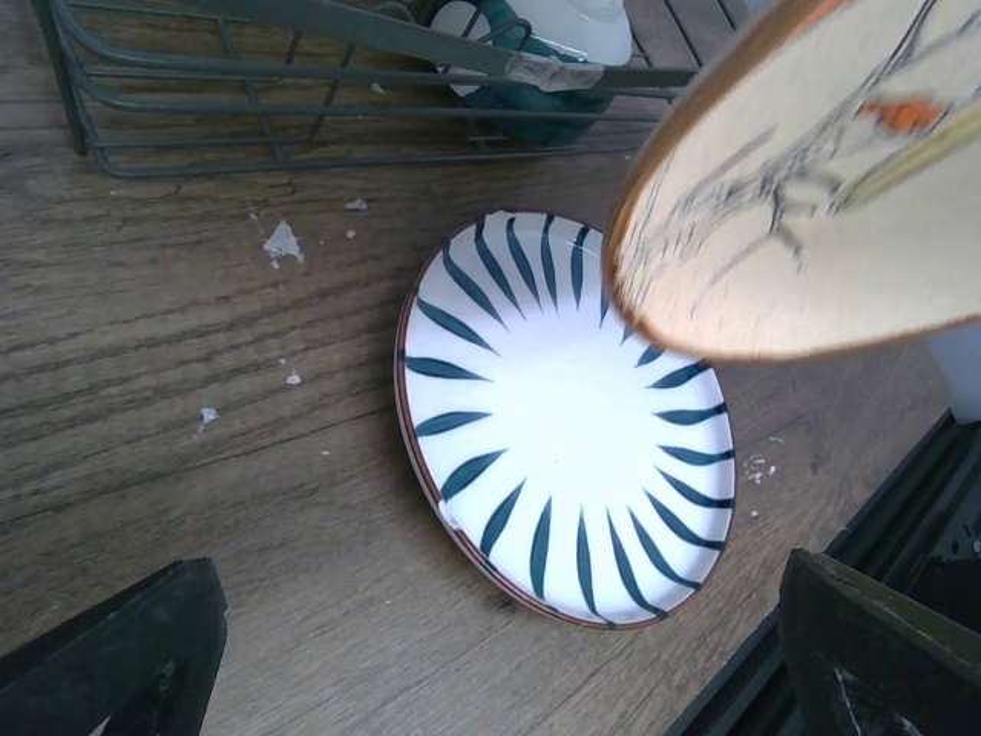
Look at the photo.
Input: Does the striped plate @ [570, 445] lie to the left of the claw here?
Output: no
Input: Pretend the robot grabs the striped plate @ [570, 445] and brings it to the rack @ [178, 88]. Does the gripper carry it left or right in the frame?
Output: left
Input: The rack @ [178, 88] remains still. In the picture, must the striped plate @ [570, 445] travel down or up to get to it?
Output: up
Input: Which direction, right or left, gets the rack @ [178, 88] over to the small bowl @ [574, 31]?
Output: right
Input: The small bowl @ [574, 31] stays where it is. Does the striped plate @ [570, 445] need to move up or down in the image to get there?
Output: up
Input: Is a 410 millimetres forward movement of the gripper going to overshoot the rack @ [178, 88] with the fingertips?
Output: yes
